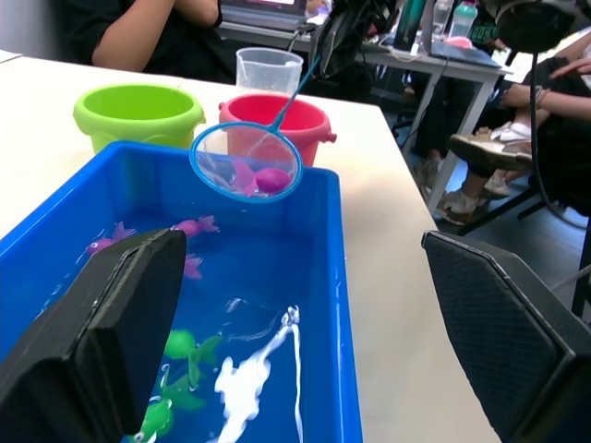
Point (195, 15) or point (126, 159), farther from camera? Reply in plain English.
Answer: Point (195, 15), by depth.
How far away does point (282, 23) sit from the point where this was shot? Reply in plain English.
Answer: Somewhere near 1138 millimetres.
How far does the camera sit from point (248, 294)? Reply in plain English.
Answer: The depth is 266 millimetres.
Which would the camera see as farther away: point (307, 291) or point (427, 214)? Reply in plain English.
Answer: point (427, 214)
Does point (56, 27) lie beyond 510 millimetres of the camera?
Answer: yes
